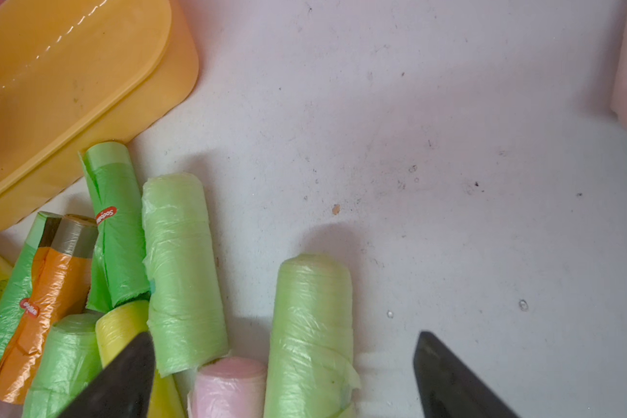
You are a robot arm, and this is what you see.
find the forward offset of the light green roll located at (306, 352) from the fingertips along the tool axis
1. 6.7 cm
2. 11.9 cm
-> 1. 6.7 cm
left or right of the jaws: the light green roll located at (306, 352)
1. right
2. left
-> 1. right
